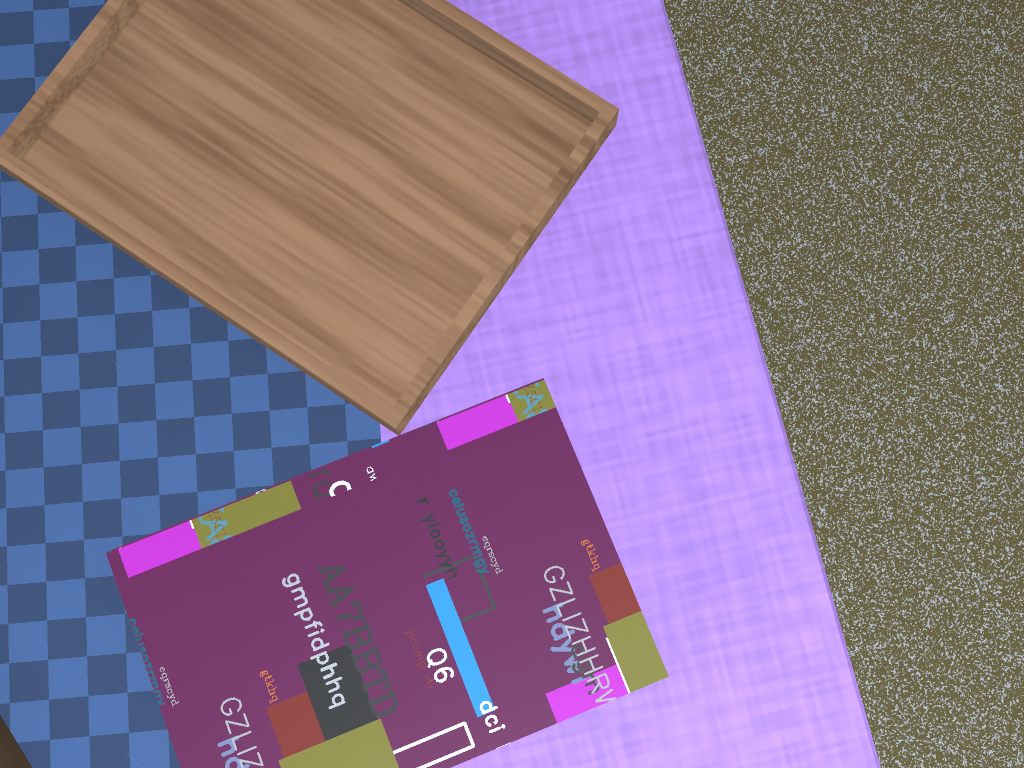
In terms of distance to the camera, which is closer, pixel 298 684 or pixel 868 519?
pixel 298 684

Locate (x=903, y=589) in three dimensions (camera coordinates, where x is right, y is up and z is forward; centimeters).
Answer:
(38.5, -20.2, 146.6)

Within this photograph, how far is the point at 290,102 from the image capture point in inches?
26.78

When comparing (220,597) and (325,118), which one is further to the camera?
(325,118)

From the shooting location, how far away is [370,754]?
0.615m

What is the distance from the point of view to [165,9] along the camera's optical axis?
27.15 inches

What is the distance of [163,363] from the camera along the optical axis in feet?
2.160

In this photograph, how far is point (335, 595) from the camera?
628mm

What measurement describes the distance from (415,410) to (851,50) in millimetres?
1079

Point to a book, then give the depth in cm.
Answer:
[392,603], 62.8 cm

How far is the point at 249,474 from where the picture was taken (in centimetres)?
64.8

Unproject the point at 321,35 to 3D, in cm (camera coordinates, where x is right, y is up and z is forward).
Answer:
(-8.8, 16.0, 68.7)

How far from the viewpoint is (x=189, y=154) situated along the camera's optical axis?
675mm

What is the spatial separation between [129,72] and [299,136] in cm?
8.5

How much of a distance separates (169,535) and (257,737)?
9.3 cm

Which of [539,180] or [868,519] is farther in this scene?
[868,519]

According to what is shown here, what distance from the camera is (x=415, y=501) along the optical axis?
0.637 meters

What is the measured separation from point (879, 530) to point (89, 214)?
39.98 inches
